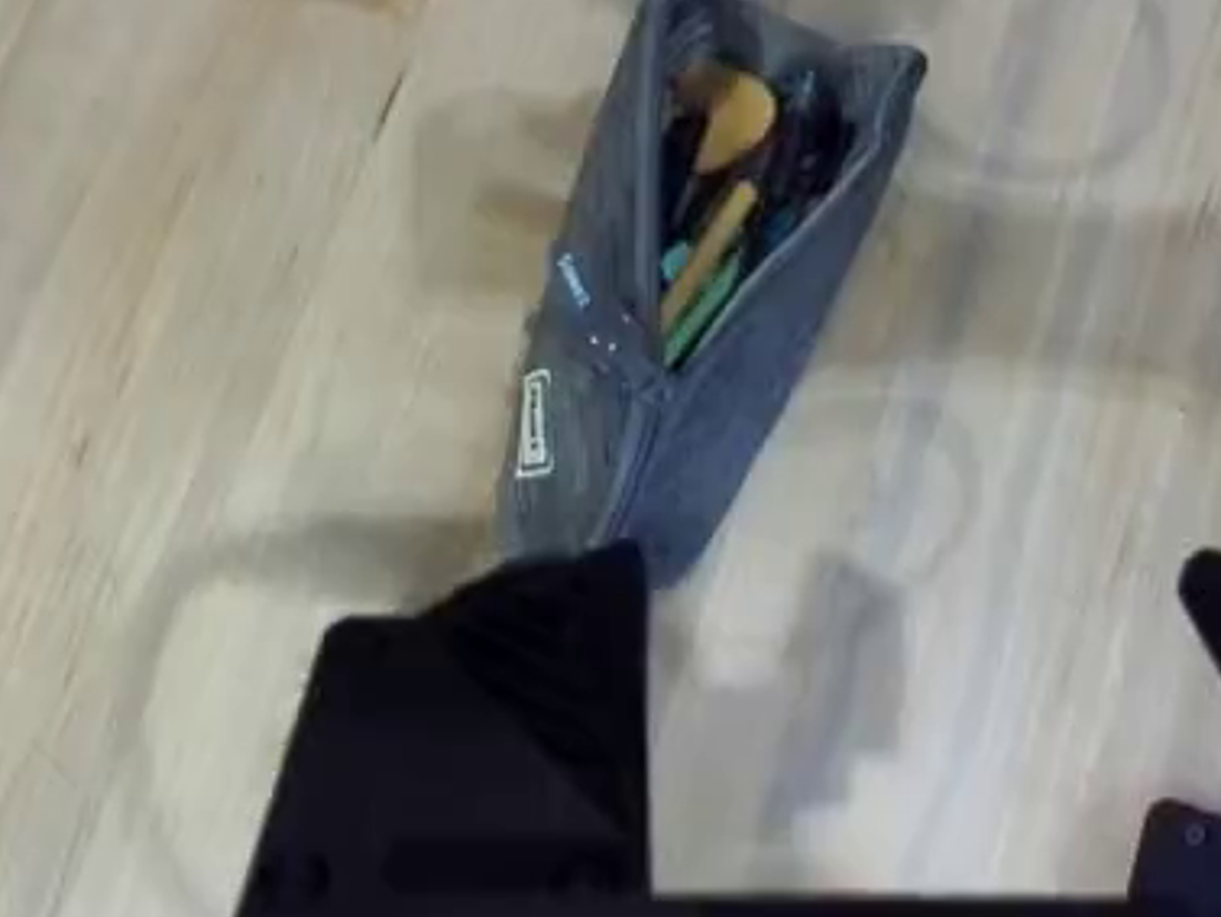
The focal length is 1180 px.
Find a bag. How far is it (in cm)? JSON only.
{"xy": [636, 429], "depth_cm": 37.0}
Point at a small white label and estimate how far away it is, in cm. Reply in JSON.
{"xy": [536, 455], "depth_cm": 41.3}
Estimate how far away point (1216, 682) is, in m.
0.48
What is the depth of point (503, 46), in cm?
47.4
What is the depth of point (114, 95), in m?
0.45
